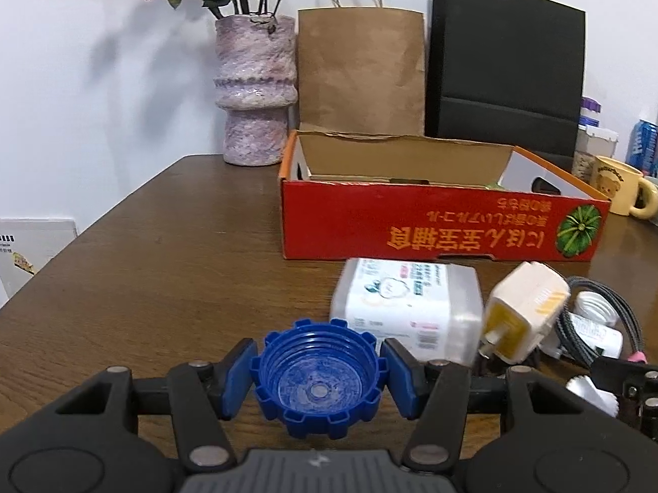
further back: the blue ridged plastic cap near <318, 375> or the brown paper bag near <360, 58>: the brown paper bag
estimated width of the blue ridged plastic cap near <318, 375>: 48 millimetres
sensor-to-cardboard box near <354, 196> distance: 289 millimetres
